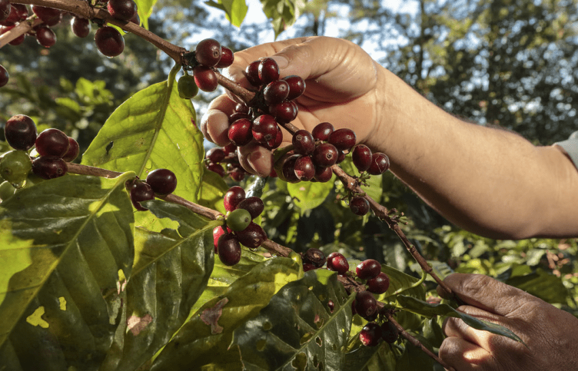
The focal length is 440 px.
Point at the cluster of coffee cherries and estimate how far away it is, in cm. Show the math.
Pixel: (239, 226)
Edge pixels: (229, 265), (244, 189)
Size in the image = √((244 - 229)² + (265 - 189)²) = 77 px
Real size ≈ 3.5 cm
Depth = focal length × real size / size in the image = 440 × 3.5 / 77 = 20.0 cm
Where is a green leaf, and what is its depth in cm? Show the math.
Pixel: (153, 137)
Edge pixels: (103, 128), (203, 148)
Size in the image = √((203 - 103)² + (148 - 128)²) = 102 px
Real size ≈ 5.9 cm
Depth = focal length × real size / size in the image = 440 × 5.9 / 102 = 25.5 cm
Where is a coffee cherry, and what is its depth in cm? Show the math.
Pixel: (20, 132)
Edge pixels: (15, 115), (25, 150)
Size in the image = √((25 - 15)² + (150 - 115)²) = 36 px
Real size ≈ 1.6 cm
Depth = focal length × real size / size in the image = 440 × 1.6 / 36 = 19.6 cm
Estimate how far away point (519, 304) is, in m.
0.31
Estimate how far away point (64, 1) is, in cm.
19.3
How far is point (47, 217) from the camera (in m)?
0.16
